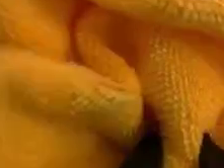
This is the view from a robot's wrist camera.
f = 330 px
Checking: how far is the surface at (131,121) from the cloth at pixel (161,102)? Roughly is fine.
Answer: 1 cm
Say the depth of the cloth at pixel (161,102). Roughly is fine.
Answer: 10 cm
Give me the depth of the surface at (13,81). Roughly is fine.
Answer: 10 cm
Checking: how far is the surface at (115,17) from the surface at (21,53)? Roughly is fine.
Answer: 3 cm
camera to the surface at (206,110) distance pls
Roughly is fine.
Answer: 10 cm
